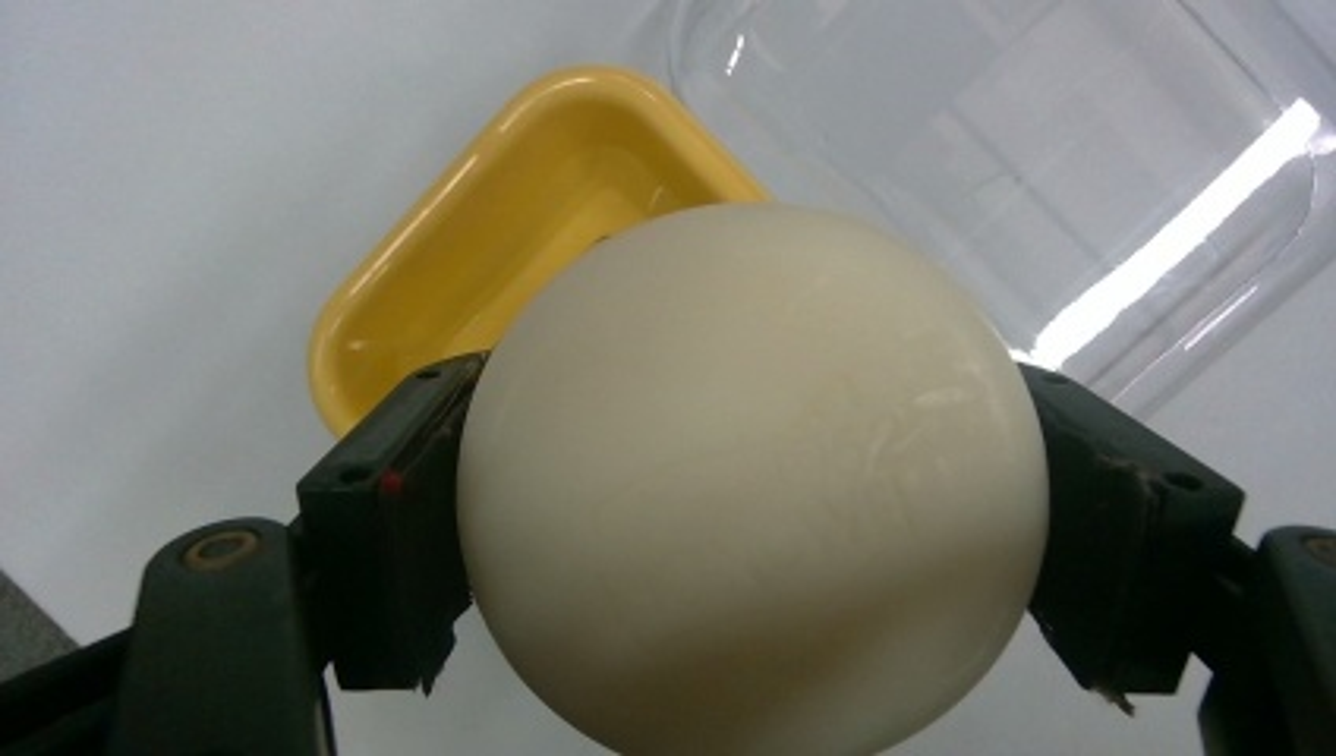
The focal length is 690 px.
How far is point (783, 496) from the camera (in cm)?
6.7
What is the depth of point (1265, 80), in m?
0.150
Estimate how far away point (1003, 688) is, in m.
0.171
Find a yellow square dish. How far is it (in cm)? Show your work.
Position in the image: (590, 159)
Edge pixels: (315, 326), (692, 116)
Span in pixels = √((692 - 315)² + (326 - 116)²) = 432 px
Physical span ≈ 8.3 cm
Depth = focal length · physical span / span in pixels = 690 · 8.3 / 432 = 13.3 cm
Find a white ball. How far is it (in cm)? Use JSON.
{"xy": [754, 480], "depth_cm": 6.7}
